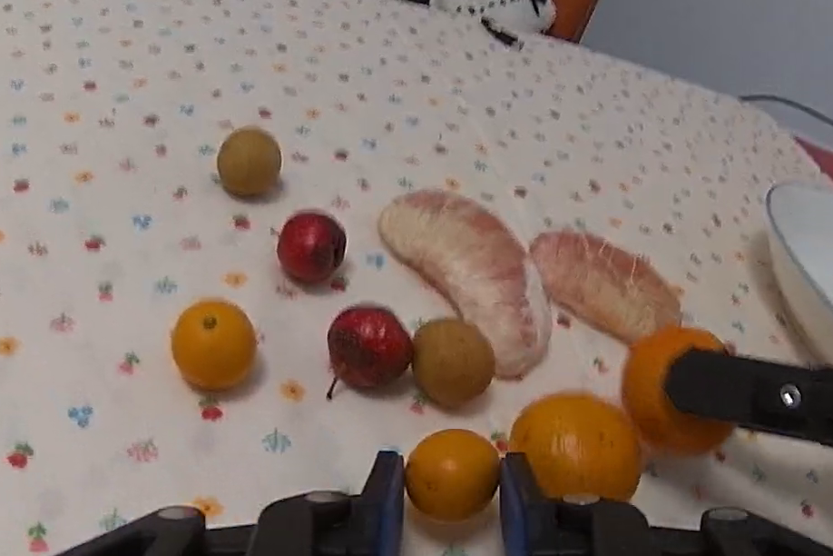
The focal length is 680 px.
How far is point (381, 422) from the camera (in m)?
0.196
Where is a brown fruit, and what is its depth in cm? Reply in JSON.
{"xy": [454, 362], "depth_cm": 19.8}
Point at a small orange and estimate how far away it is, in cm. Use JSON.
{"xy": [454, 475], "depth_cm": 16.1}
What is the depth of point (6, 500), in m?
0.134
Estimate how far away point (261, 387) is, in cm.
18.9
